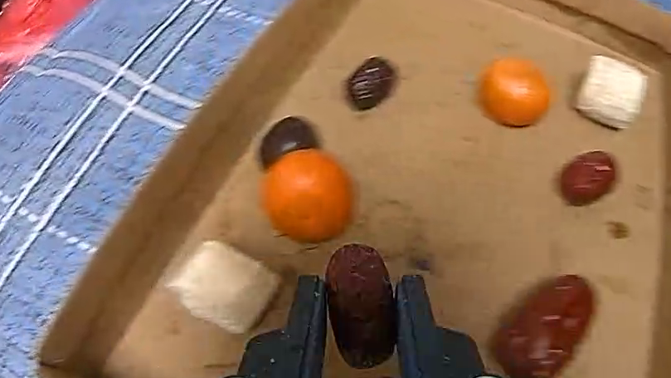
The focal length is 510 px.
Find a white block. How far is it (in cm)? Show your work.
Pixel: (225, 285)
Endpoints: (184, 261), (263, 314)
Apparent span = √((263 - 184)² + (314 - 261)²) = 95 px
Physical span ≈ 3.1 cm
Depth = focal length · physical span / apparent span = 510 · 3.1 / 95 = 16.6 cm
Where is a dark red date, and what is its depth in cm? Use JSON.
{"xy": [360, 314], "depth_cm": 11.2}
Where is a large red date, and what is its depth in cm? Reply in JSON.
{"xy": [547, 326], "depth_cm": 15.4}
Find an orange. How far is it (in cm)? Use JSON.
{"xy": [308, 193], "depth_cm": 17.4}
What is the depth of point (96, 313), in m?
0.15
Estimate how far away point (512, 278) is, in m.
0.19
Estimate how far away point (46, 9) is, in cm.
53.3
